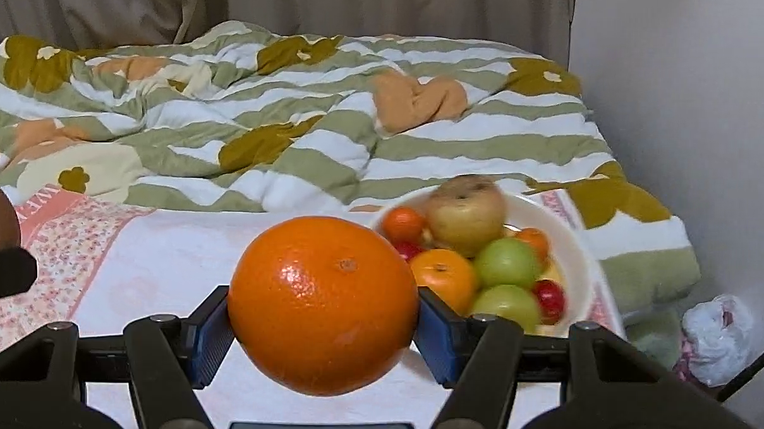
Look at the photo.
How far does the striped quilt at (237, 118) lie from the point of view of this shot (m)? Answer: 1.01 metres
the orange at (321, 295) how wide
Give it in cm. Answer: 5 centimetres
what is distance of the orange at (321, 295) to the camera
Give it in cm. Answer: 11 centimetres
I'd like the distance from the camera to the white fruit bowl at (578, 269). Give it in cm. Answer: 35 centimetres
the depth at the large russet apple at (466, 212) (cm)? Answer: 37 centimetres
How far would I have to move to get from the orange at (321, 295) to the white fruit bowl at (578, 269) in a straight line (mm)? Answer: 322 millimetres
